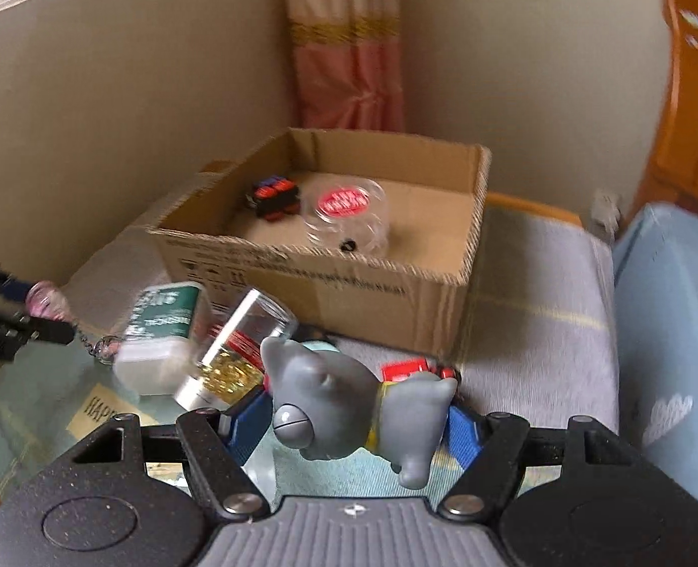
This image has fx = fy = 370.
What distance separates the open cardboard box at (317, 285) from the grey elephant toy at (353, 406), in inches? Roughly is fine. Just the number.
6
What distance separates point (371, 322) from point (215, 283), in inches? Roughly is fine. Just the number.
5
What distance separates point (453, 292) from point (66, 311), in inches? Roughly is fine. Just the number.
11
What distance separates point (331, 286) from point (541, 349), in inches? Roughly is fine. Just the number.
7
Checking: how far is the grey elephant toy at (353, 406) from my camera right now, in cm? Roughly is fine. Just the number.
12
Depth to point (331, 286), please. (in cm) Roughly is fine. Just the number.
25
